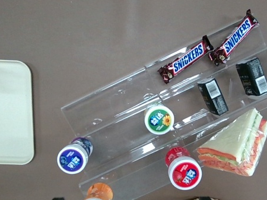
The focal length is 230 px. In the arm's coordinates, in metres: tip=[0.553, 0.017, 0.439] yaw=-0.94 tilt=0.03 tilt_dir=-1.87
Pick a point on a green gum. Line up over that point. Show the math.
Green gum: pixel (159, 118)
Spot straight below the gripper: (142, 115)
Gap right in the image ≈ 0.034 m
Gap up in the image ≈ 0.014 m
Image right, in the arm's axes = (cos(yaw), sin(yaw)) = (cos(-0.94), sin(-0.94)) = (0.590, -0.808)
Image up, in the arm's axes = (-sin(yaw), cos(yaw)) = (0.808, 0.590)
Move = gap right × image right + gap up × image up = 0.034 × (0.590, -0.808) + 0.014 × (0.808, 0.590) = (0.031, -0.019) m
New position = tip + move = (0.553, 0.017) + (0.031, -0.019) = (0.584, -0.002) m
Length of the move = √(0.031² + (-0.019)²) = 0.036 m
Lined up to begin with (within 0.02 m)? 0.036 ≥ 0.02, so no
